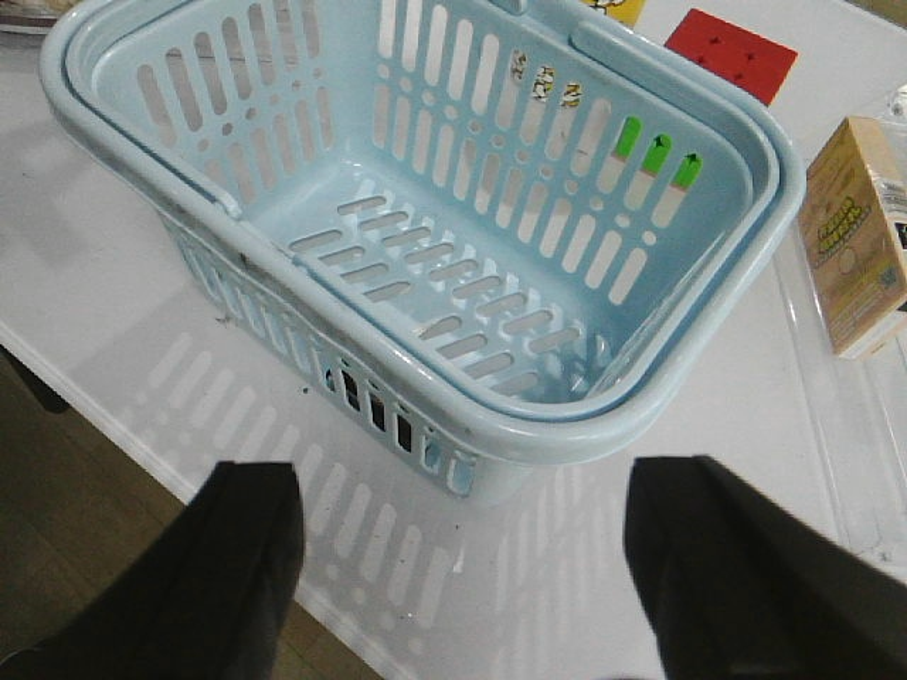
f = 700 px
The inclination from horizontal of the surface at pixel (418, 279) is 1°.
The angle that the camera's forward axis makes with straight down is 31°.
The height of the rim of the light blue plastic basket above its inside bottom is 18 cm.
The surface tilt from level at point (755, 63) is 2°.
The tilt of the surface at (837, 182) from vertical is 1°.
